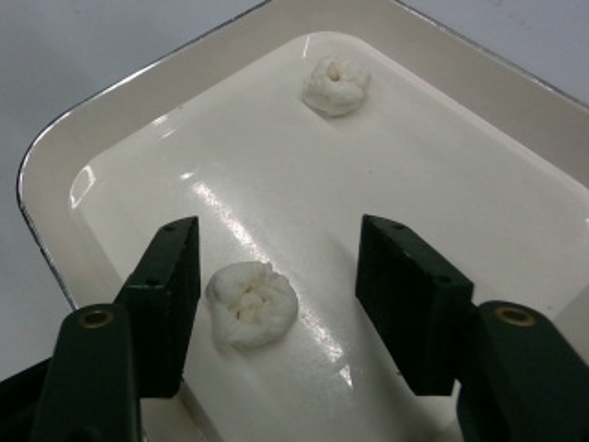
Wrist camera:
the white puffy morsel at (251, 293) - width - 2 cm
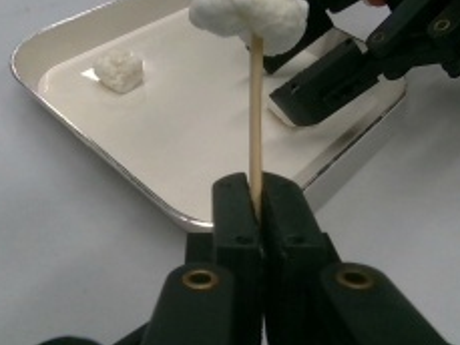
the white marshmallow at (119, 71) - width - 2 cm
